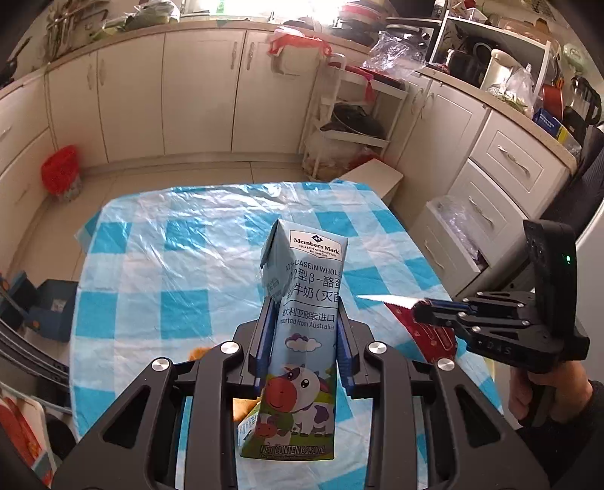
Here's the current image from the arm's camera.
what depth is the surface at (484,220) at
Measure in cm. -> 59.9 cm
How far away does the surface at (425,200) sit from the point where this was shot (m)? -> 0.861 m
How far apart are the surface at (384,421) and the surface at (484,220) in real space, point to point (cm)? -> 82.3 cm
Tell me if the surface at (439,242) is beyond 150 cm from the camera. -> No
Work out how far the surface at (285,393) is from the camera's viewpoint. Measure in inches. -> 2.7 in
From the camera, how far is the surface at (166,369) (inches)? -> 2.4 in
